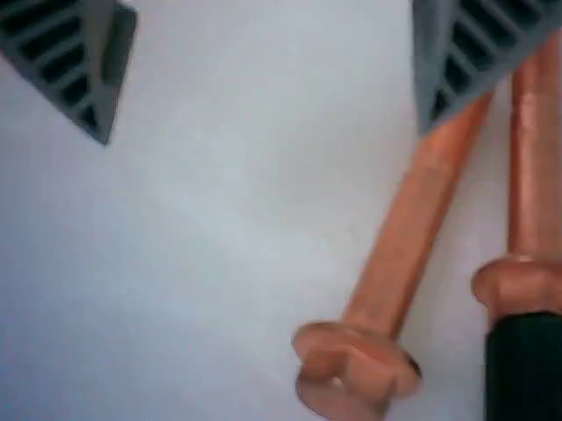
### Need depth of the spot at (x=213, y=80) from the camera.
approximately 16.5 centimeters

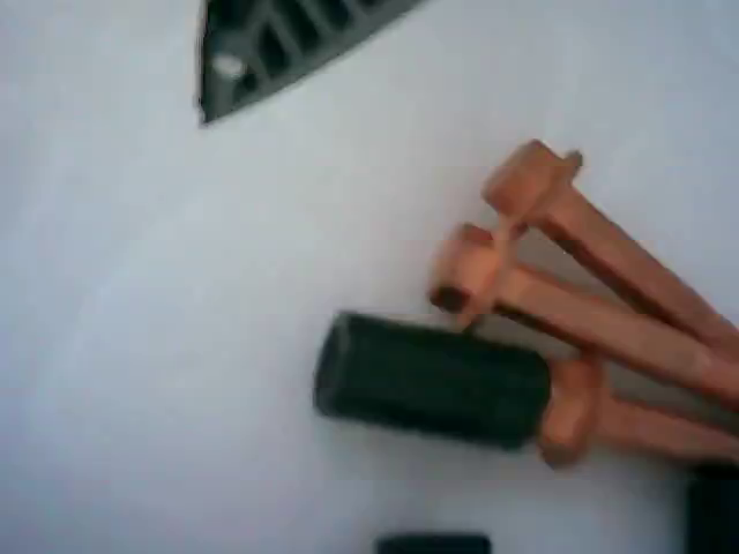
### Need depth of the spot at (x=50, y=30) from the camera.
approximately 18.6 centimeters

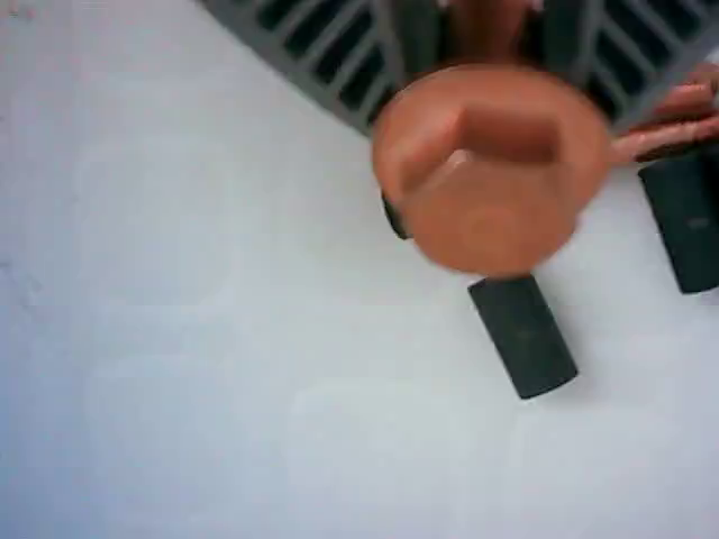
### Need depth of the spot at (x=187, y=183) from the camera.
approximately 30.1 centimeters

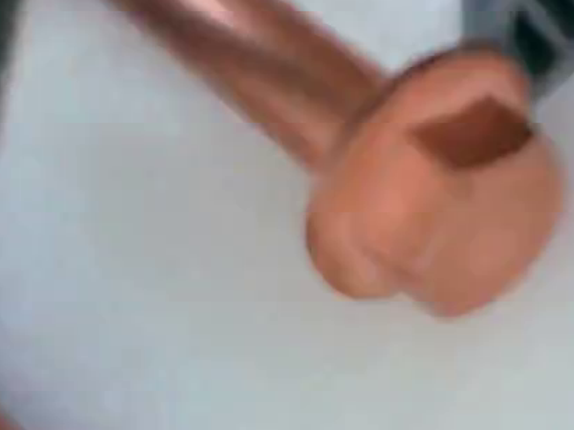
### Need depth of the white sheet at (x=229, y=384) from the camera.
approximately 13.2 centimeters

